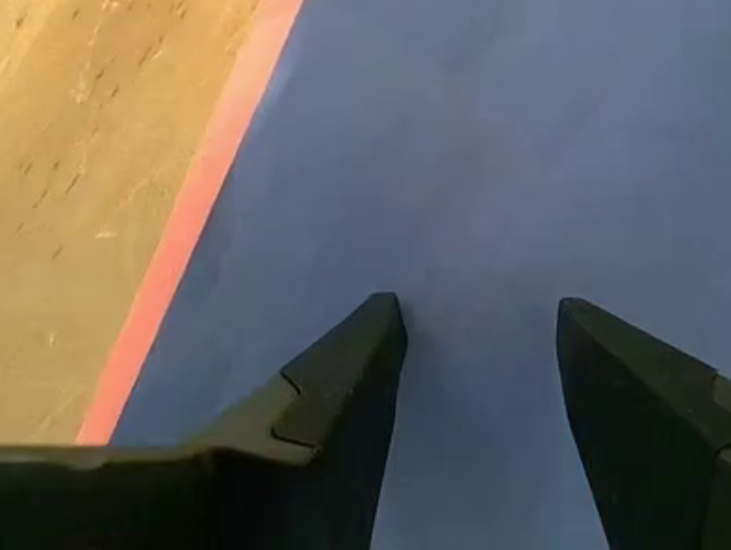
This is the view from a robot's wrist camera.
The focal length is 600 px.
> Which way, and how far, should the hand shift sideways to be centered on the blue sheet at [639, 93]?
It comes to 3.2 cm right.
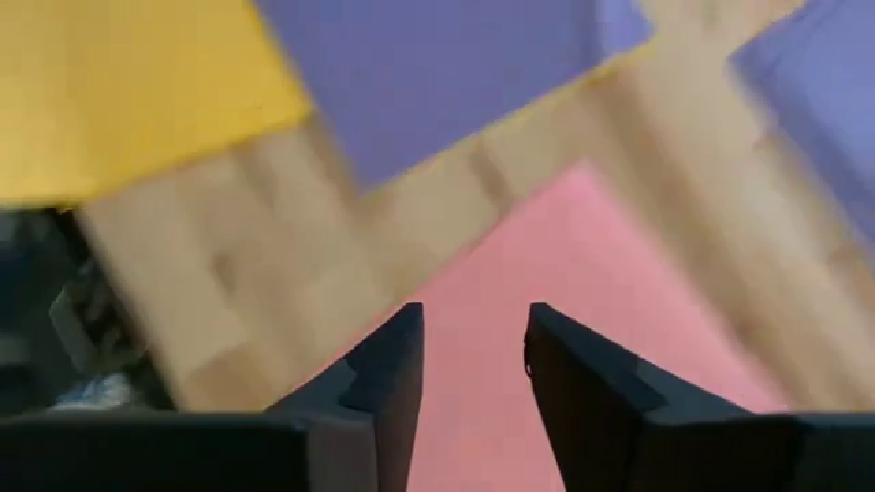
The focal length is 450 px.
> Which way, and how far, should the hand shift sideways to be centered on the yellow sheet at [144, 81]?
It comes to 19.7 cm left.
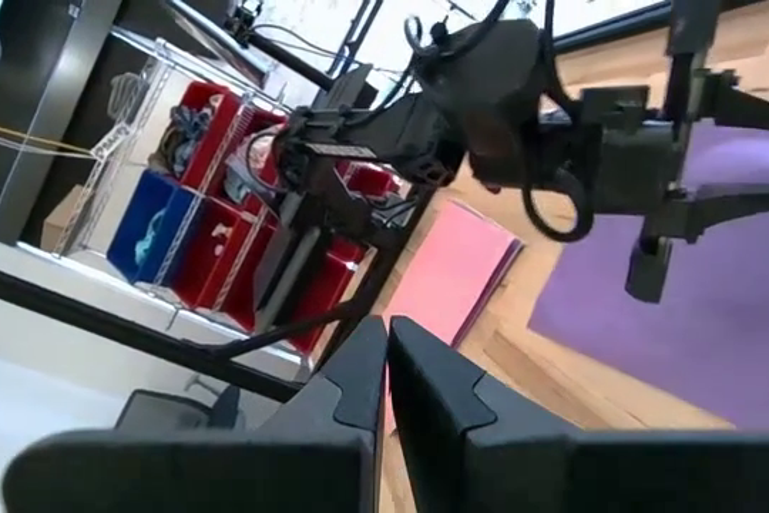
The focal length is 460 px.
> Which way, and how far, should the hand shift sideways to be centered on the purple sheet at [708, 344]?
It comes to 24.0 cm right.
